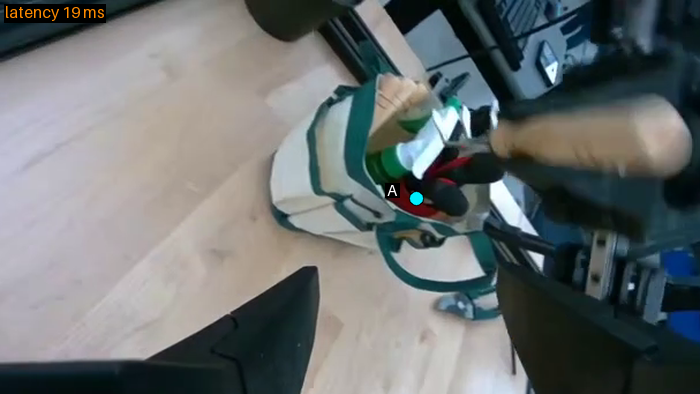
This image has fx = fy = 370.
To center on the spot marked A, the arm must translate right.
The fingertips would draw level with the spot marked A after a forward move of 221 millimetres.
